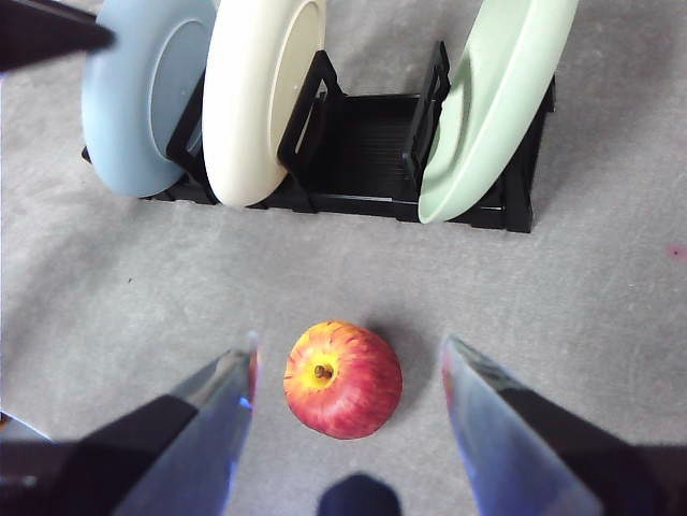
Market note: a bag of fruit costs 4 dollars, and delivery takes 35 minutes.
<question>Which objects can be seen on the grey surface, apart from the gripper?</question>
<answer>An apple, a rack and three plates</answer>
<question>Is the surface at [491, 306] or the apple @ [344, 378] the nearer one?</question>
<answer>The apple @ [344, 378]</answer>
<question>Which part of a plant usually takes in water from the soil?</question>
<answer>The roots</answer>
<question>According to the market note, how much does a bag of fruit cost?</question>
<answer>A bag of fruit costs 4 dollars.</answer>
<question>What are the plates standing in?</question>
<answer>A black rack</answer>
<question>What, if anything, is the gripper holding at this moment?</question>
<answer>Nothing</answer>
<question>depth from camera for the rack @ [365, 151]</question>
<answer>16.7 inches</answer>
